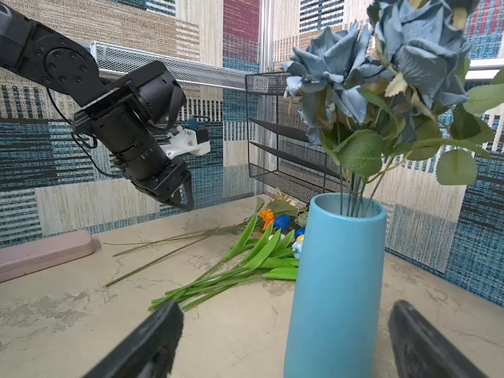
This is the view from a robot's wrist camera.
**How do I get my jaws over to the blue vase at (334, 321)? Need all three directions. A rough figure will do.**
right: 5 cm, then down: 12 cm, then forward: 8 cm

